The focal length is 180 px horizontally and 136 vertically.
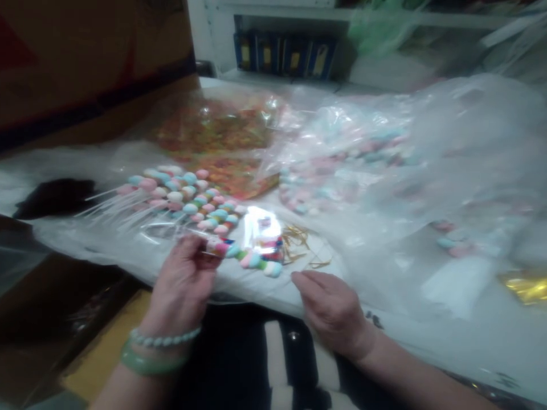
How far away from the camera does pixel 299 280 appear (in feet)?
0.773

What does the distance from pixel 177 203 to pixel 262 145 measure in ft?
1.185

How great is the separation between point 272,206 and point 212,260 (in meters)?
0.211

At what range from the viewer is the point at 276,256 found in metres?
0.356

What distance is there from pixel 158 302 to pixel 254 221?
24.5cm

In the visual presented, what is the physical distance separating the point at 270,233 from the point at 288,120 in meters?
0.418

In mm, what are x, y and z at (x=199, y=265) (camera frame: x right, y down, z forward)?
(-108, 118, 259)

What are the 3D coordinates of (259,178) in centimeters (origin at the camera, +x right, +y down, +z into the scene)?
(-3.5, -8.6, 44.6)

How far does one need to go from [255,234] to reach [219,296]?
16.1 centimetres

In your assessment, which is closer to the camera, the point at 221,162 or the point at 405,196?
the point at 405,196

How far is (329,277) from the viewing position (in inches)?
9.62

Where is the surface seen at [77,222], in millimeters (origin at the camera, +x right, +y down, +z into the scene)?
(-391, 47, 349)

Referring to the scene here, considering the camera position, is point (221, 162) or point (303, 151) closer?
point (303, 151)

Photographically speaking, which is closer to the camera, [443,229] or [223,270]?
[223,270]

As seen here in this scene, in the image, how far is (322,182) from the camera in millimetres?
434

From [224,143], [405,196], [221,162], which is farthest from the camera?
[224,143]

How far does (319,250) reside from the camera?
37.7cm

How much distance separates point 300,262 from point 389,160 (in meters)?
0.368

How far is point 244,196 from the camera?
0.443 m

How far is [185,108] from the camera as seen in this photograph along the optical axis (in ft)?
1.783

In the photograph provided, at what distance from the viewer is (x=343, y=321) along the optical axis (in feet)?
0.656

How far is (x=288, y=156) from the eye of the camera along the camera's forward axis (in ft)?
1.497

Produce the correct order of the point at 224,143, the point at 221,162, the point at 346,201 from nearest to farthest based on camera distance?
1. the point at 346,201
2. the point at 221,162
3. the point at 224,143
